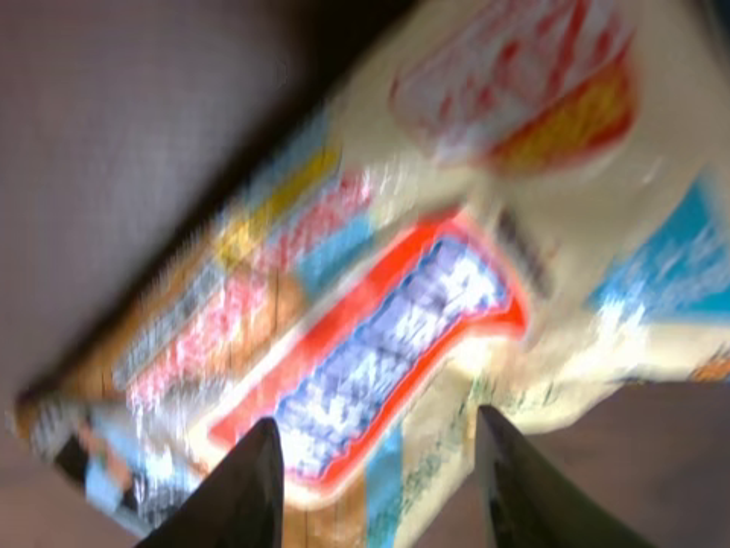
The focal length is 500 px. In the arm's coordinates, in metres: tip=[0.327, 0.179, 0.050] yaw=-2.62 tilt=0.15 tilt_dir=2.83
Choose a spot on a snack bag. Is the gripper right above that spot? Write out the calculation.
Snack bag: at (361, 309)
Going straight down, the gripper lands at: (352, 348)
Offset right in the image ~ 0.002 m
Offset up in the image ~ 0.010 m
Image right, in the arm's axes = (cos(yaw), sin(yaw)) = (cos(-2.62), sin(-2.62)) = (-0.867, -0.498)
Image up, in the arm's axes = (-sin(yaw), cos(yaw)) = (0.498, -0.867)
Move = offset right * image right + offset up * image up = 0.002 * (-0.867, -0.498) + 0.010 * (0.498, -0.867) = (0.003, -0.010) m
Goal = tip + move = (0.327, 0.179) + (0.003, -0.010) = (0.330, 0.169) m
Distance to move = sqrt(0.003**2 + (-0.010)**2) = 0.010 m
Lined up (within 0.02 m)? 0.010 < 0.02, so yes
